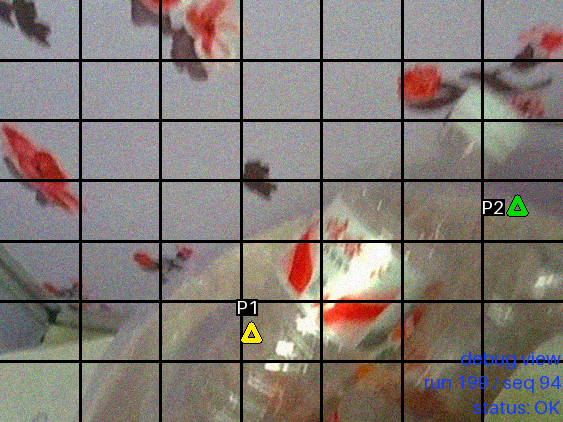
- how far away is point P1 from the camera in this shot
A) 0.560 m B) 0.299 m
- B)
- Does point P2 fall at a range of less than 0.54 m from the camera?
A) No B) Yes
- B)
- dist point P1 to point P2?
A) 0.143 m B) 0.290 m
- A)
